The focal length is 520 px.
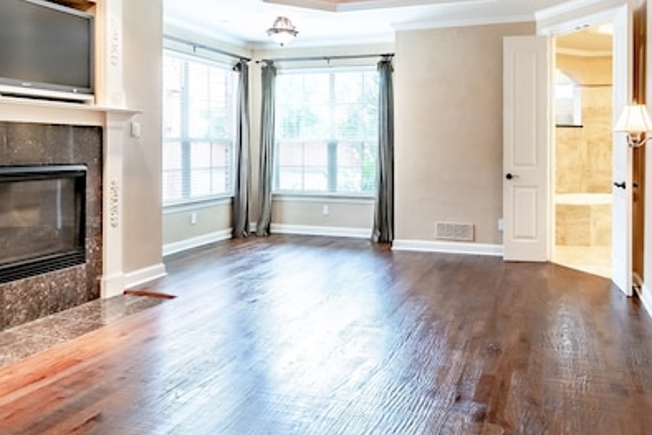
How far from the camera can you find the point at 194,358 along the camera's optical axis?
3.34m

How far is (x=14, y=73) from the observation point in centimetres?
385

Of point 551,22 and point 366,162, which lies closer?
point 551,22

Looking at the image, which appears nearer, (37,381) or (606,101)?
(37,381)

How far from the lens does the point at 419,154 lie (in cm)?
624

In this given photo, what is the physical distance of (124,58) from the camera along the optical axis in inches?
187

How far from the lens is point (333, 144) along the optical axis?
7484 mm

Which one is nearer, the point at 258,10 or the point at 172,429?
the point at 172,429

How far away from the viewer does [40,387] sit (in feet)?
10.1

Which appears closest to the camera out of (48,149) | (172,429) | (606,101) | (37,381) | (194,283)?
(172,429)

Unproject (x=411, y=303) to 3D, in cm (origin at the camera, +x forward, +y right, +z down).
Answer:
(426, 71, 69)

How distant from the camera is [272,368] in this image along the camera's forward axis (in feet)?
10.3

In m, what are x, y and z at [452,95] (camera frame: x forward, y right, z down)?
(5.94, 1.52, -1.46)

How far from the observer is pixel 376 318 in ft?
12.9

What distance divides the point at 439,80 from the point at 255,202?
3314 millimetres

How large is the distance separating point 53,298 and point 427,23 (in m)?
4.62

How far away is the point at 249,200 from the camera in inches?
307

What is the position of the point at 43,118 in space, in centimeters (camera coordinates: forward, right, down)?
(411, -206, -76)

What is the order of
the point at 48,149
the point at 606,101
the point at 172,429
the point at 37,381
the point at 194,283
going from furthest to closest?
the point at 606,101
the point at 194,283
the point at 48,149
the point at 37,381
the point at 172,429

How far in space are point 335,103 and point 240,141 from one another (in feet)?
4.73

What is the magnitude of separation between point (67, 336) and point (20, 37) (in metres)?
2.10

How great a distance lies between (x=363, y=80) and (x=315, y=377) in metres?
5.11

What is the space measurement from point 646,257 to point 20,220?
4806 mm
